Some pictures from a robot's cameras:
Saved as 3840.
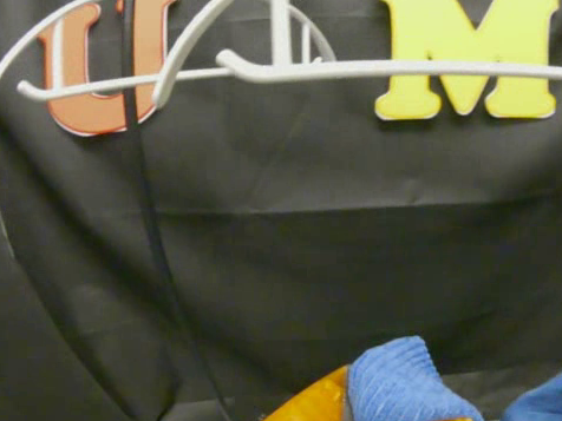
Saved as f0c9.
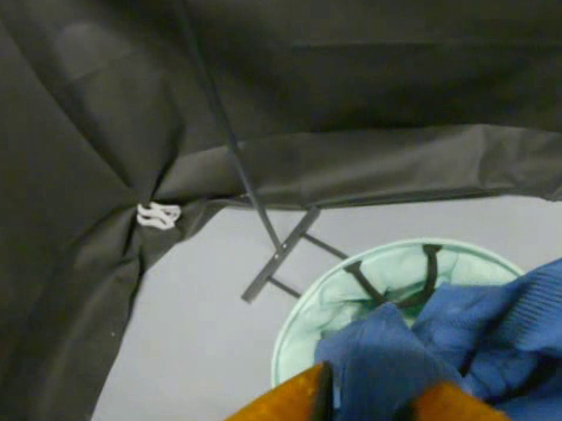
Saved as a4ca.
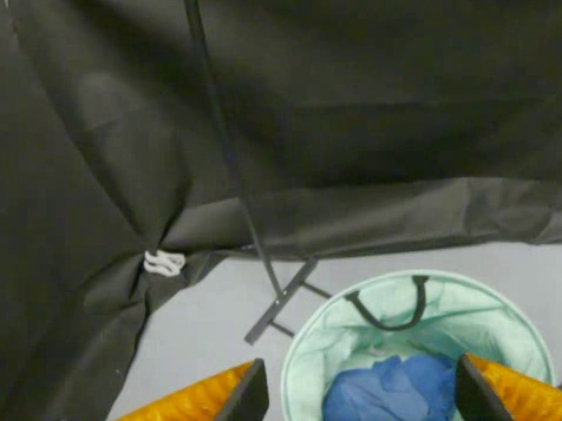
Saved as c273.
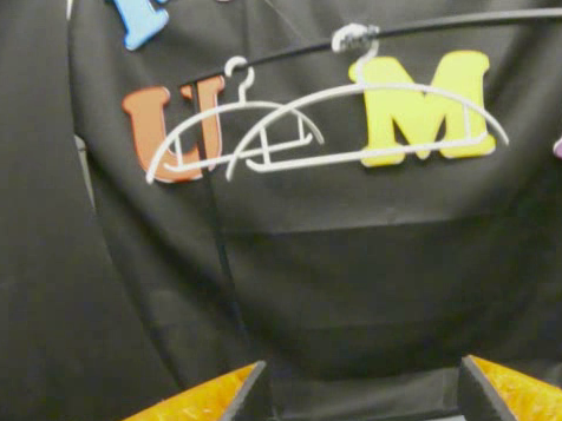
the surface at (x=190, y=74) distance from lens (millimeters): 913
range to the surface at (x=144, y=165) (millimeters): 1006
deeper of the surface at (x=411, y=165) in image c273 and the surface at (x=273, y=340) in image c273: surface at (x=273, y=340) in image c273
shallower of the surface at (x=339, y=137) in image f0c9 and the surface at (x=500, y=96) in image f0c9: surface at (x=500, y=96) in image f0c9
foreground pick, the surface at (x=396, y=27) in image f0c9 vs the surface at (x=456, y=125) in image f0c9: surface at (x=396, y=27) in image f0c9
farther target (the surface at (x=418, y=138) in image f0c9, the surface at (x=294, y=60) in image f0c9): surface at (x=418, y=138) in image f0c9
